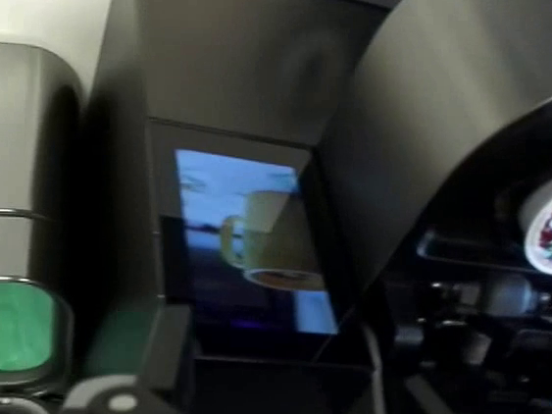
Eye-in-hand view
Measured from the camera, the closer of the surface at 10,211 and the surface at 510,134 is the surface at 510,134.
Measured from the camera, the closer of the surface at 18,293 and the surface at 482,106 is the surface at 482,106.
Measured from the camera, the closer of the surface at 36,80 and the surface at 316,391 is the surface at 316,391.
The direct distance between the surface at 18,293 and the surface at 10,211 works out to 2.4 in.
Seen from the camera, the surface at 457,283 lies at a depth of 11.4 in.
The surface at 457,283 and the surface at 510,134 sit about 3.0 in from each other.
